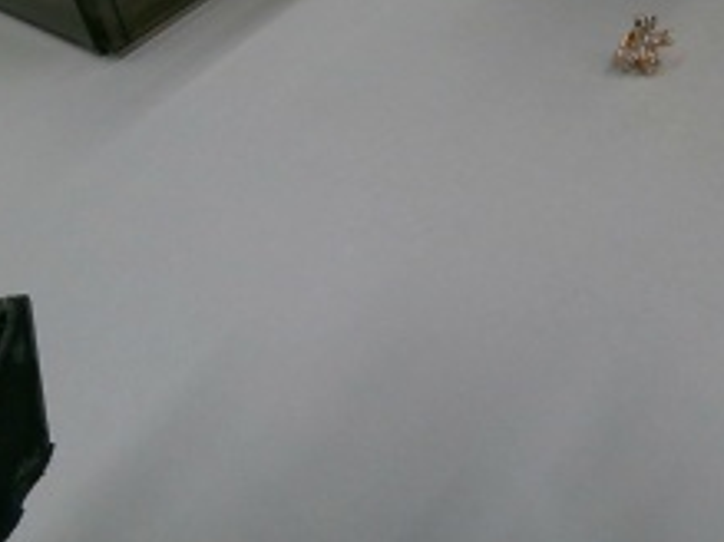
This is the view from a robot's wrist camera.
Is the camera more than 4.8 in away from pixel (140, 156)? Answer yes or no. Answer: Yes.
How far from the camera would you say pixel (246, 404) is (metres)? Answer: 0.17 m.
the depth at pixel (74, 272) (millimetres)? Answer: 200 mm.
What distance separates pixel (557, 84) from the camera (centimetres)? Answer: 23 cm.
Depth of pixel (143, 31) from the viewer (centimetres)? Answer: 28 cm.
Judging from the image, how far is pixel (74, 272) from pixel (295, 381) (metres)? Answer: 0.08 m.
